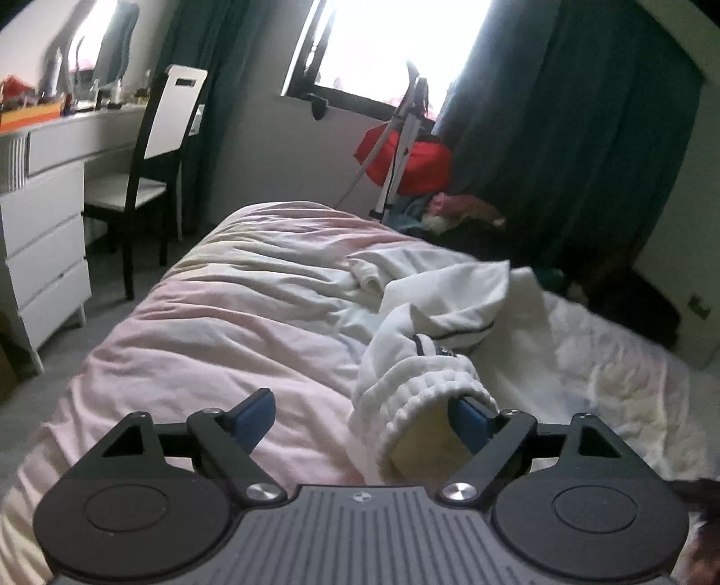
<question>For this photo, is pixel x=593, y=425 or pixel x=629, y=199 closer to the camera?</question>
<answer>pixel x=593, y=425</answer>
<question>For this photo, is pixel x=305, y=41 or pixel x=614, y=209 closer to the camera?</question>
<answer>pixel x=305, y=41</answer>
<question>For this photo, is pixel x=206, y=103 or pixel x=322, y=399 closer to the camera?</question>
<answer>pixel x=322, y=399</answer>
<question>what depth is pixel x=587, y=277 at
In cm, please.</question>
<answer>165 cm</answer>
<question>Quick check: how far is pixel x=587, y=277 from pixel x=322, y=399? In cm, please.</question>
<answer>192 cm</answer>
